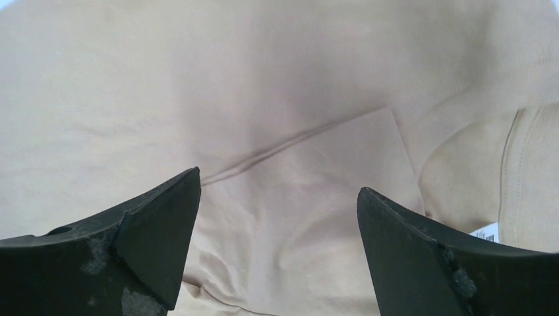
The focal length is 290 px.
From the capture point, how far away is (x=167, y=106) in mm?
229

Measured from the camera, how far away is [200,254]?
251 mm

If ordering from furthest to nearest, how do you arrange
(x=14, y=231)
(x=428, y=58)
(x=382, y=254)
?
1. (x=14, y=231)
2. (x=428, y=58)
3. (x=382, y=254)

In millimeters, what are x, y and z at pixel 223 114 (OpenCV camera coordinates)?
(-43, -33, 215)

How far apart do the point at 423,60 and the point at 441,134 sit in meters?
0.047

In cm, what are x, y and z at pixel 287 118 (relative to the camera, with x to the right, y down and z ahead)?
(0.5, -2.8, 20.2)

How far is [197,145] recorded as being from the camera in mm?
228

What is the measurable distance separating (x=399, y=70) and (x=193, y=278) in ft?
0.788

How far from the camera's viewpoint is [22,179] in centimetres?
29.9

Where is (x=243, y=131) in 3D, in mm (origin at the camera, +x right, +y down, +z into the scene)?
(-28, -20, 214)

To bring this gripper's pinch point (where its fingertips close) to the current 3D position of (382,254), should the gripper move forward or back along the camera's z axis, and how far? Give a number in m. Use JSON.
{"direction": "back", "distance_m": 0.038}

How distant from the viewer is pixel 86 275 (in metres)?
0.065

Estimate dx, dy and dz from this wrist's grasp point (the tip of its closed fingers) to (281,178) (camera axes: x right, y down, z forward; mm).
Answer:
(3, -2, 64)

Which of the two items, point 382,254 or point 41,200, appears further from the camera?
point 41,200

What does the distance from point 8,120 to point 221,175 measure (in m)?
0.240

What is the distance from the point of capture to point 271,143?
0.687 feet

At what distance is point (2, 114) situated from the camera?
28.6cm

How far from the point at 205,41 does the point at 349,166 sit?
0.450ft

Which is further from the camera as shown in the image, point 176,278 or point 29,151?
point 29,151

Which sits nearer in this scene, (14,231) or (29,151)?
(29,151)

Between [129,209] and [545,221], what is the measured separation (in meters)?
0.226

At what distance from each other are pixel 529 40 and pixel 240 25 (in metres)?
0.171

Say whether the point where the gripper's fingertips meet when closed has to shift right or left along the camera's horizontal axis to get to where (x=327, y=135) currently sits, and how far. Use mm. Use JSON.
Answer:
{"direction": "right", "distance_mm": 35}

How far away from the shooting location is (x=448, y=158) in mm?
179

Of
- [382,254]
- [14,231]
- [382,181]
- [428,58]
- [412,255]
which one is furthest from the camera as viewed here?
[14,231]

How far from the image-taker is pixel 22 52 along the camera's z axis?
260 mm

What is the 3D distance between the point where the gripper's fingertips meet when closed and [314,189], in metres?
0.064
